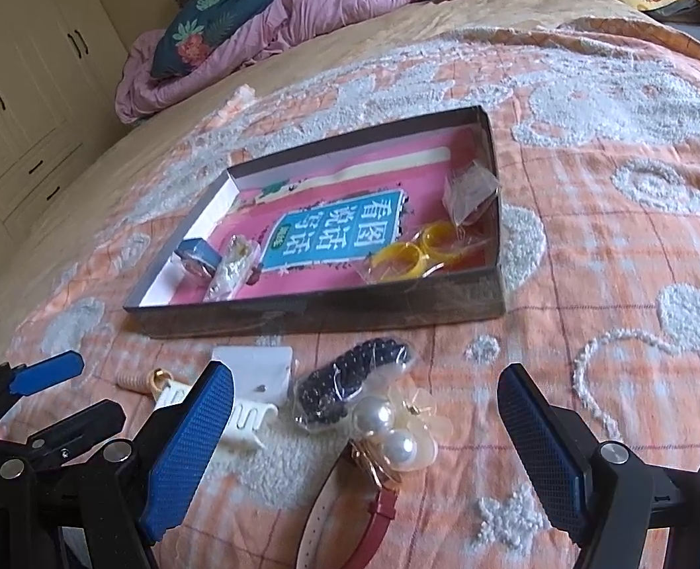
Q1. How much larger is the depth of the shallow dark box at 316,316 than that of point 481,441?
A1. 7.2 cm

Q2. Is point 348,190 nearer the camera than the red-strapped watch at 349,531, or is it the reverse?
A2. the red-strapped watch at 349,531

Q3. Can you tell if the pearl clip at 392,429 is more than 9 cm away from the camera?
A3. yes

Q4. How far off is point 657,298 from whoever took this picture?
A4. 18.0 cm

Q5. Estimate depth: the orange quilt at 667,227.
A5. 20.6 cm

Q6. Estimate the distance from the camera to point 120,74.
A6. 230.8 cm

Q7. Find the distance between point 293,464 and the camera.
A7. 21.5 cm

